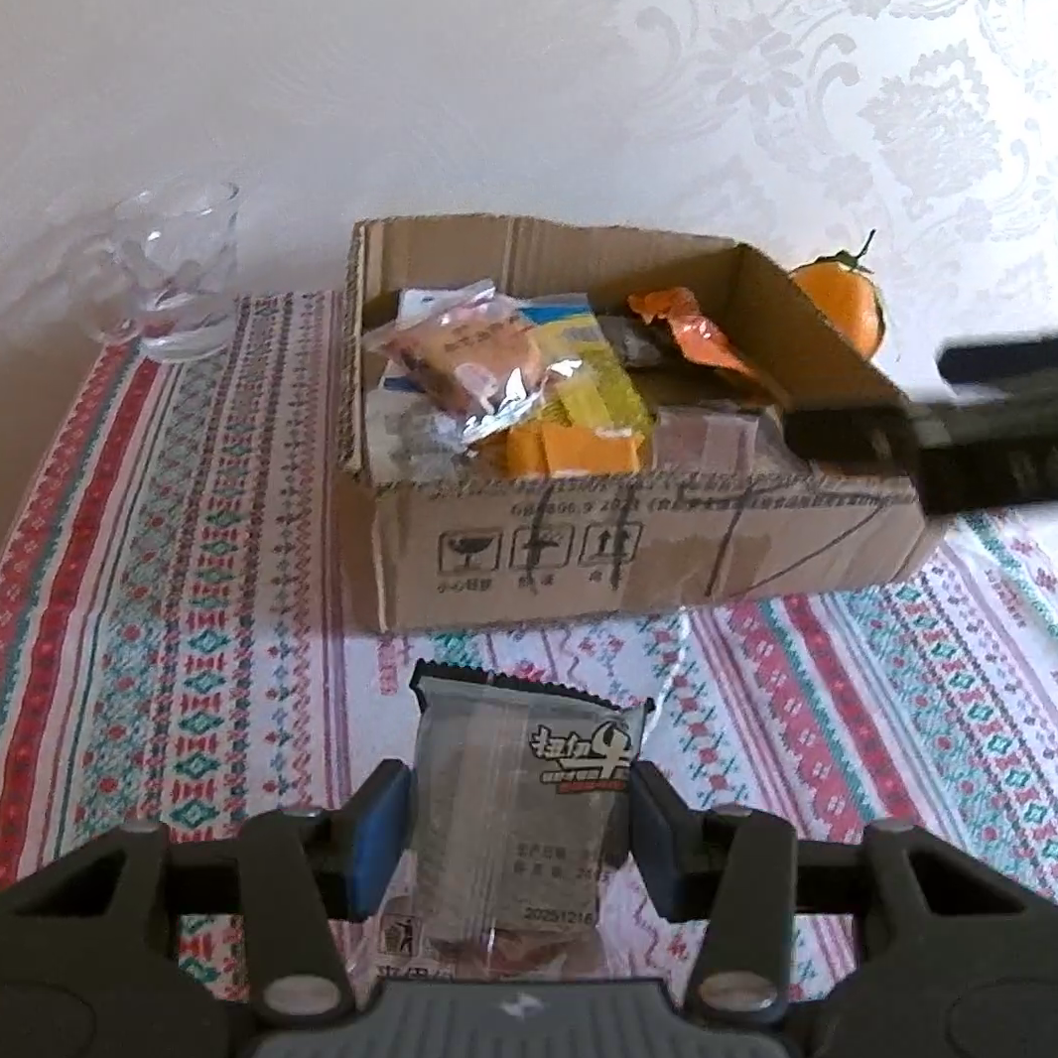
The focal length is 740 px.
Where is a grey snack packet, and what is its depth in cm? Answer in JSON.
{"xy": [519, 770], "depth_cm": 13.6}
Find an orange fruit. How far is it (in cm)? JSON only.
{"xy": [839, 287], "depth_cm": 43.6}
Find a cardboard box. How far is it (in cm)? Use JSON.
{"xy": [480, 551], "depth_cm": 24.1}
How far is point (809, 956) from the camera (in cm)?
19.8
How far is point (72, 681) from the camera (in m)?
0.24
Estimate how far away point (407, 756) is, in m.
0.24
